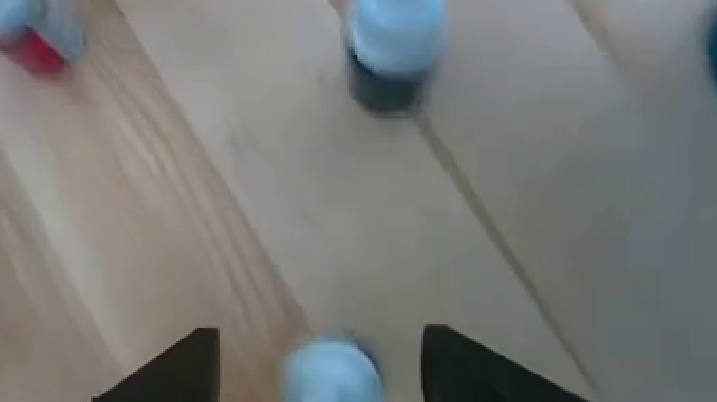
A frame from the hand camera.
**Question:** Looking at this frame, how far are the fingertips from the tiny white-capped bottle?
**Answer:** 1.5 cm

